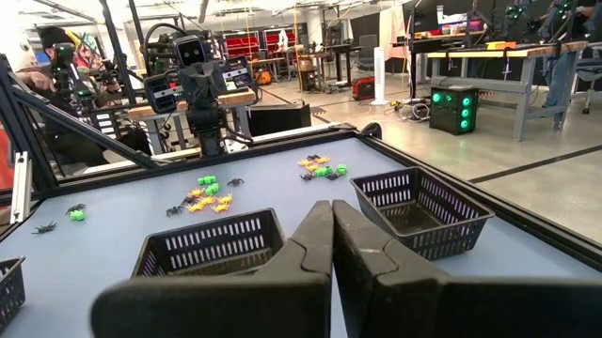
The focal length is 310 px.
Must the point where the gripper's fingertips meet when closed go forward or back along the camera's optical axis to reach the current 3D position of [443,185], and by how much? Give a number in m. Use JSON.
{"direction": "forward", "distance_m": 0.286}

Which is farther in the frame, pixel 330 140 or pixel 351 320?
pixel 330 140

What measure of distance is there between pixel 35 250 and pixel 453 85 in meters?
3.559

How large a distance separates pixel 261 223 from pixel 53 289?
0.865 ft

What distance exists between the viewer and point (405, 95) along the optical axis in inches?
184.52

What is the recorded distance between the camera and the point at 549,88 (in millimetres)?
2856

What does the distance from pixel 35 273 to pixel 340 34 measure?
4852mm

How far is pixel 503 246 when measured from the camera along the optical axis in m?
0.347

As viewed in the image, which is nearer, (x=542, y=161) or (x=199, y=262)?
(x=199, y=262)

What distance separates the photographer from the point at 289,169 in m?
0.643

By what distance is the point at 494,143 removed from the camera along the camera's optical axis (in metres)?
2.817

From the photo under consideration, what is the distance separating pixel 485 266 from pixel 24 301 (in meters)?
0.522

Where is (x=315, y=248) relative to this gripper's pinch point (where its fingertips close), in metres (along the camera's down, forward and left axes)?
(0.000, -0.039, 0.007)

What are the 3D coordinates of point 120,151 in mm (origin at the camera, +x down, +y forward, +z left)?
(-33, 667, 393)

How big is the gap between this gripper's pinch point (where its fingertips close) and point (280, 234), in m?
0.236

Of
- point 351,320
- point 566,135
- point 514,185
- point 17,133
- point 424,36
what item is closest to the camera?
point 351,320

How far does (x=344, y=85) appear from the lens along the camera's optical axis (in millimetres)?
5187

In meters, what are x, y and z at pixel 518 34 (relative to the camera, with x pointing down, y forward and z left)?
(-1.307, 2.986, -2.162)

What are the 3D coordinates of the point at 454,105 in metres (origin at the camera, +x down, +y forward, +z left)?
(-0.630, 3.143, -1.603)

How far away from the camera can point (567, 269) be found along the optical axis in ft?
0.997

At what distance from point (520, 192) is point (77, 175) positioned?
2.337 m

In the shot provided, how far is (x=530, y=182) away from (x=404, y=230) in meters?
2.202

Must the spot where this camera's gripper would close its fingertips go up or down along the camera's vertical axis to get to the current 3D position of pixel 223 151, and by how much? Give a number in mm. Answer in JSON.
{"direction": "up", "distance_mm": 54}

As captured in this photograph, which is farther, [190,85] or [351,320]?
[190,85]

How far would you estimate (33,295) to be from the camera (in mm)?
363

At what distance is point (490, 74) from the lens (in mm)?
3147

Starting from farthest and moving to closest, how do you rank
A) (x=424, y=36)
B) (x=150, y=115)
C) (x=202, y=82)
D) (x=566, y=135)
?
(x=424, y=36), (x=566, y=135), (x=150, y=115), (x=202, y=82)
